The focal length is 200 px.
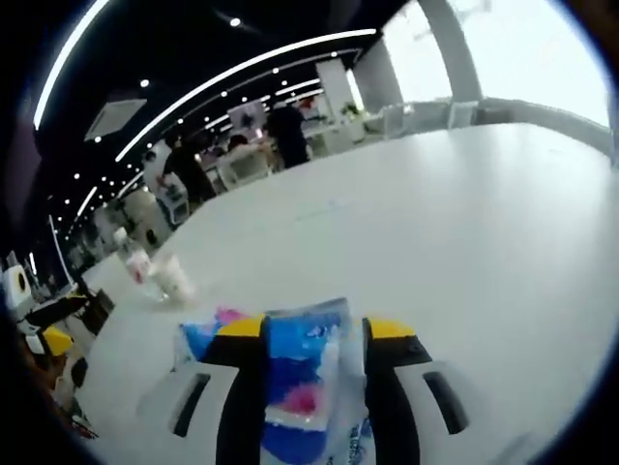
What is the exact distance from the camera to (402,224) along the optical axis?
307 millimetres

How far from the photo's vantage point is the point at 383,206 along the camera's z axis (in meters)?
0.372

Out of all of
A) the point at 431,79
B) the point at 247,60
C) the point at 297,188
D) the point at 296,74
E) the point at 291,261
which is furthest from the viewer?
the point at 296,74

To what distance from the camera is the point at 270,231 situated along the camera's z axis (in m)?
0.445

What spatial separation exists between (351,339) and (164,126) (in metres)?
6.043

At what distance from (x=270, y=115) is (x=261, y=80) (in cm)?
347.1

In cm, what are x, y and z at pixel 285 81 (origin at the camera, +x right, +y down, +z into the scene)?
(-79.4, -421.3, 477.6)

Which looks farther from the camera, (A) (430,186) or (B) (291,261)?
(A) (430,186)

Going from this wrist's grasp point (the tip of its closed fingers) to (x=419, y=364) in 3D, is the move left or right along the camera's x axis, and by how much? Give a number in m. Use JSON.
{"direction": "right", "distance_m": 0.028}

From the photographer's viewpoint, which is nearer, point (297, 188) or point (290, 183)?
point (297, 188)

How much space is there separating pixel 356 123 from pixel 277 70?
2.997 meters

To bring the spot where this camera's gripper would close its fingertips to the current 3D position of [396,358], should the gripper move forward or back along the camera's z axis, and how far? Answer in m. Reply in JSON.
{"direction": "back", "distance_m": 0.064}

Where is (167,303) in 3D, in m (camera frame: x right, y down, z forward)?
(-0.297, 0.153, 0.320)

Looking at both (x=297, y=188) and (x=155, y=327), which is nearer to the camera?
(x=155, y=327)

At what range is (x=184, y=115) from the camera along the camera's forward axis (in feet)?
12.850

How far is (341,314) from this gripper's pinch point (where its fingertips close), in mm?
62

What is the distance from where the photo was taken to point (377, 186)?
463 millimetres

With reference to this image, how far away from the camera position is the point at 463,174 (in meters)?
0.374

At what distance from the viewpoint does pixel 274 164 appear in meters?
2.749

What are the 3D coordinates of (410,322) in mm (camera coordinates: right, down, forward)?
(94, 90, 168)

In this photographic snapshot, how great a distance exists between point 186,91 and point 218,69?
0.801m

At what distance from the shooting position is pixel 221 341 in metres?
0.073

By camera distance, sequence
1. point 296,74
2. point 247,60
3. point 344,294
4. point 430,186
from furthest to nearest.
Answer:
1. point 296,74
2. point 247,60
3. point 430,186
4. point 344,294

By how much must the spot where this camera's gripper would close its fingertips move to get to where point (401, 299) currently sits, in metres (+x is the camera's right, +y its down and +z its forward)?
(0.082, 0.020, 0.066)

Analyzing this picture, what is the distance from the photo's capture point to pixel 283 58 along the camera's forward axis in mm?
3650

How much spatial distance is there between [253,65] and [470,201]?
17.324 feet

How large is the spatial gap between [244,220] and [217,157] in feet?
10.493
